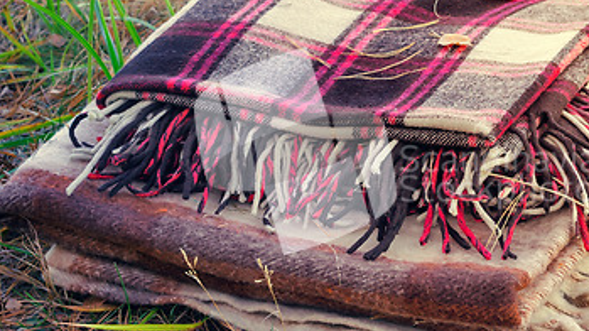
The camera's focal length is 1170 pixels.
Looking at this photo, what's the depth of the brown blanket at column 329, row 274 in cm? Roughly 88.0 cm from the viewpoint.
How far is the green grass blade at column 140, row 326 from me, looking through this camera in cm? Roughly 91.4 cm from the viewpoint.
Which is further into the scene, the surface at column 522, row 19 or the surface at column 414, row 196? The surface at column 522, row 19.
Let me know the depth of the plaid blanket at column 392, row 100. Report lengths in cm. 93.1 cm from the camera.
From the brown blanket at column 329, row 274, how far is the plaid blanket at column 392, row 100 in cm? About 15.0 cm, straight-line.
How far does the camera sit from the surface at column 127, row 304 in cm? 96.8 cm from the camera.
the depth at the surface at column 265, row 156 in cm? The camera is 93.2 cm from the surface at column 265, row 156.
